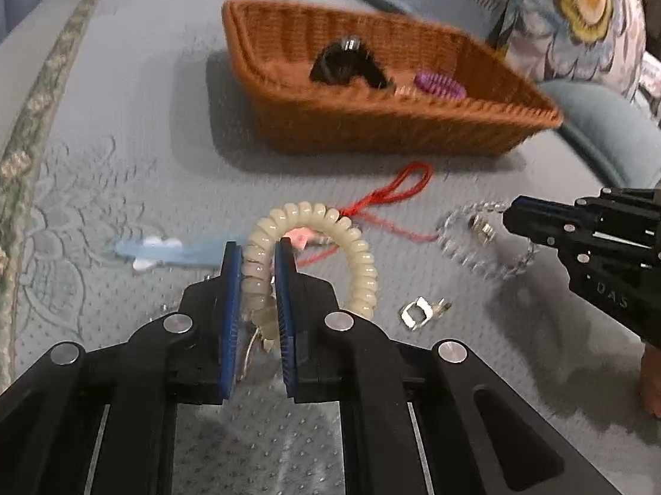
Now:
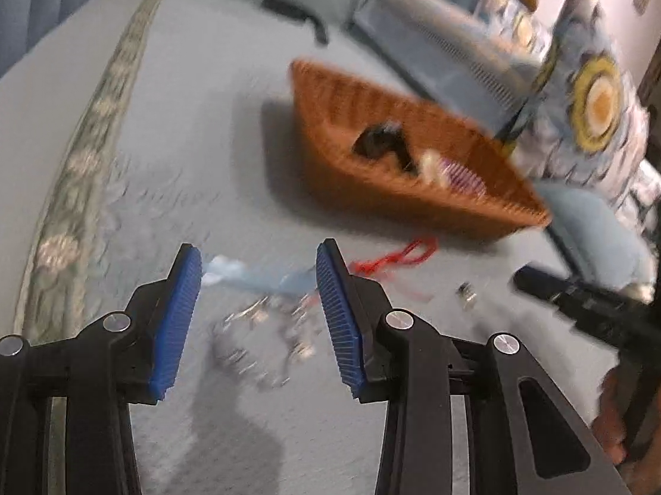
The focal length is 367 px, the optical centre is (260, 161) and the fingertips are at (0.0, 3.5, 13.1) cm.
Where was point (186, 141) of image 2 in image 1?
[121, 115]
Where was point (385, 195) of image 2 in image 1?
[356, 122]
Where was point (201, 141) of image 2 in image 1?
[138, 111]
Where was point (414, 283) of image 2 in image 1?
[409, 222]
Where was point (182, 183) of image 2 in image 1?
[115, 160]
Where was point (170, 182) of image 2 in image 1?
[101, 163]
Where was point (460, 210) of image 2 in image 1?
[452, 124]
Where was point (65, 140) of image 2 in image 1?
out of view
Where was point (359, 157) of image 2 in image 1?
[319, 86]
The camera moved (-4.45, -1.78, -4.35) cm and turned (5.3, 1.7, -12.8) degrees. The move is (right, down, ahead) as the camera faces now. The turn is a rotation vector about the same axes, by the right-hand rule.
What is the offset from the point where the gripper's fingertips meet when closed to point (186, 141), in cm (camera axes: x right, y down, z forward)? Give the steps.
Same point in image 1: (121, 115)
Lens distortion: too large to triangulate
Depth by eye ~ 31.3 cm
Right of the camera = (x - centre x) * depth / focal length = (186 - 260) * 31.3 / 367 = -6.3 cm
Down from the camera = (y - centre y) * depth / focal length = (141 - 161) * 31.3 / 367 = -1.7 cm
Offset = (right, down, depth) - fingertips = (-6.3, -1.7, 31.3) - (0.0, 3.5, 13.1) = (-6.3, -5.2, 18.2) cm
Between the fingers? no
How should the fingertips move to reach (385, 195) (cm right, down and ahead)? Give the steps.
Same point in image 1: (356, 122)
Lens distortion: too large to triangulate
Depth by eye ~ 26.2 cm
Right of the camera ~ 9.3 cm
Down from the camera ~ 2.6 cm
Offset = (right, down, depth) - fingertips = (9.3, 2.6, 26.2) - (0.0, 3.5, 13.1) = (9.3, -0.9, 13.1) cm
Between the fingers? no
